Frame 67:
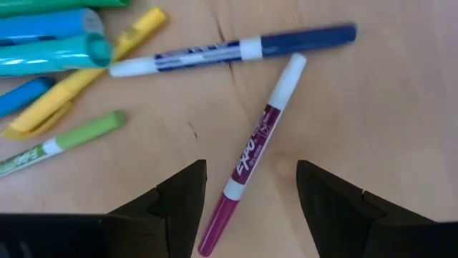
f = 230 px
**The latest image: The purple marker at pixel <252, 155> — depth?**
132 mm

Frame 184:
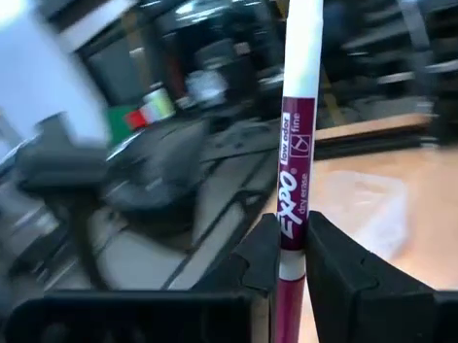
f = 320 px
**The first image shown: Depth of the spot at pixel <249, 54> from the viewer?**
125 mm

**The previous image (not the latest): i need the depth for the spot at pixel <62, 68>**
131 mm

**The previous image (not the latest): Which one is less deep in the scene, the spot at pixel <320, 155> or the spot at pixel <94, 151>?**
the spot at pixel <320, 155>

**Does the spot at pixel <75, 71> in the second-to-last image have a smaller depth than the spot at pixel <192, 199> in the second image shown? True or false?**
true

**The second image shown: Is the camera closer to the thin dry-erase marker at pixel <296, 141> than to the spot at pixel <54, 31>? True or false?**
true

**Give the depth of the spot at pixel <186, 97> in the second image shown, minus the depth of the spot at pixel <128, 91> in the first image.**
2539 mm

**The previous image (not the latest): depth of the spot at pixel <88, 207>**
168 mm

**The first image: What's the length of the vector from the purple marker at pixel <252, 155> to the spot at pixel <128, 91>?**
88 mm

